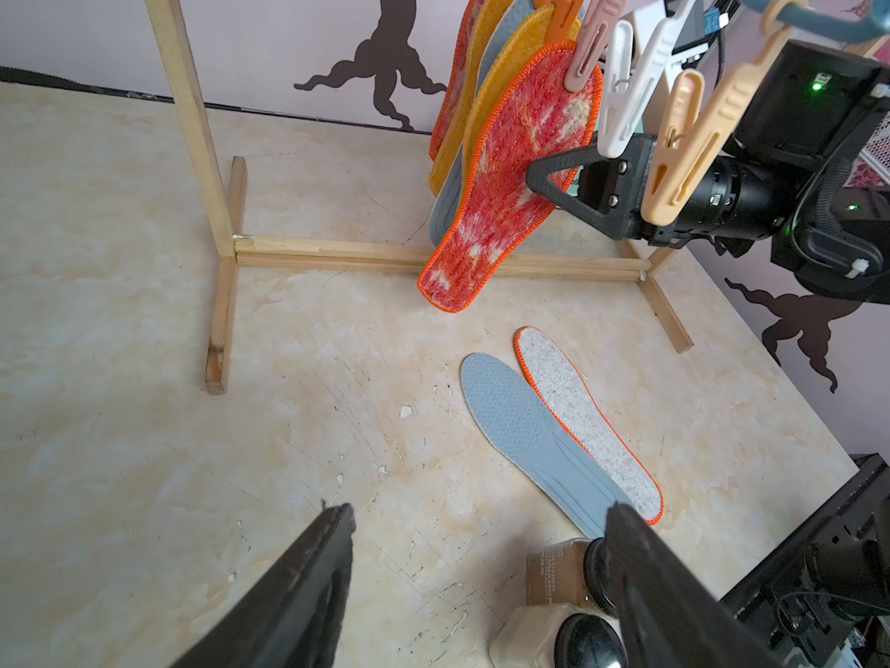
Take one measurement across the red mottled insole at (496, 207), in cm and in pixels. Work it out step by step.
True span ~ 19.7 cm
Opposite edges: (442, 309), (563, 83)
Apparent span = sqrt((563 - 442)**2 + (309 - 83)**2) = 256 px
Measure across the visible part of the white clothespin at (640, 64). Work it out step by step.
True span ~ 3.5 cm
Opposite edges: (606, 50), (662, 74)
Apparent span = sqrt((662 - 606)**2 + (74 - 50)**2) = 61 px
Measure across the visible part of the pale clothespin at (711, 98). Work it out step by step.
True span ~ 4.2 cm
Opposite edges: (678, 78), (741, 117)
Apparent span = sqrt((741 - 678)**2 + (117 - 78)**2) = 74 px
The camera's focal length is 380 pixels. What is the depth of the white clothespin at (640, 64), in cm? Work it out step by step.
Distance from the camera = focal length * true span / apparent span = 380 * 3.5 / 61 = 21.8 cm
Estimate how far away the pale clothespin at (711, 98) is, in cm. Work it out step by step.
Distance from the camera = focal length * true span / apparent span = 380 * 4.2 / 74 = 21.6 cm
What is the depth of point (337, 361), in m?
0.377
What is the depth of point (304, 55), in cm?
54.0
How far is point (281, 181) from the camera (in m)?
0.477
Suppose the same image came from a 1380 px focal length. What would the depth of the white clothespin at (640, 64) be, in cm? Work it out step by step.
Distance from the camera = focal length * true span / apparent span = 1380 * 3.5 / 61 = 79.2 cm
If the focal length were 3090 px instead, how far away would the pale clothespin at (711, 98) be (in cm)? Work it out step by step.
Distance from the camera = focal length * true span / apparent span = 3090 * 4.2 / 74 = 175.4 cm
